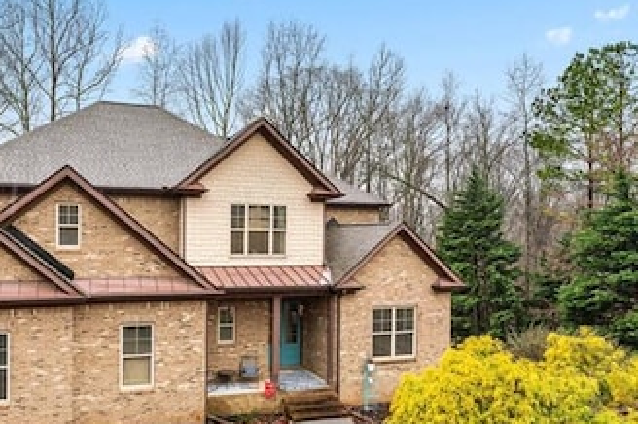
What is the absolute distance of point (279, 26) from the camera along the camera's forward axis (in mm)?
30887

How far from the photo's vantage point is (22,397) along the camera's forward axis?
409 inches

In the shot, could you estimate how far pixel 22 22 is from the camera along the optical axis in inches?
918

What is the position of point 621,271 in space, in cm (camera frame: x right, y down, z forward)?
(955, 200, 1908)

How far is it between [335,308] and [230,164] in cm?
505

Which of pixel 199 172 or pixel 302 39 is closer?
pixel 199 172

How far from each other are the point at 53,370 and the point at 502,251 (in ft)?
58.9

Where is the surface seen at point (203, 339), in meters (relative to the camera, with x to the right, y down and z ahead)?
(-2.85, 3.12, 12.72)

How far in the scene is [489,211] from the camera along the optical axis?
23387 millimetres

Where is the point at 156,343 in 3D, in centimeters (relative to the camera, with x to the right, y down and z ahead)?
(-388, 314, 1222)

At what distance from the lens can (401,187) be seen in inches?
1296

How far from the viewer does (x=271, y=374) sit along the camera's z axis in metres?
14.5

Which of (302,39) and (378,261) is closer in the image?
(378,261)

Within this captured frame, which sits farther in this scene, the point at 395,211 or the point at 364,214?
the point at 395,211

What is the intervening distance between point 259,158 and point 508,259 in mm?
12465

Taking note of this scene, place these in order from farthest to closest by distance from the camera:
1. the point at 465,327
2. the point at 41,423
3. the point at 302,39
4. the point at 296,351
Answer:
the point at 302,39
the point at 465,327
the point at 296,351
the point at 41,423

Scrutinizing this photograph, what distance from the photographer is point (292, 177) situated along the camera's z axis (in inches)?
631

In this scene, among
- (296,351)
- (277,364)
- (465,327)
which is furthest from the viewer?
(465,327)

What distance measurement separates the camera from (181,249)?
14.7 metres

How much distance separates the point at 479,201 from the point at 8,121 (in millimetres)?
21122

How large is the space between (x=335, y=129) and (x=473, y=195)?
1051cm

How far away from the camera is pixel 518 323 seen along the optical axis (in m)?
22.9

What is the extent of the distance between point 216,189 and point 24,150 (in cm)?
568
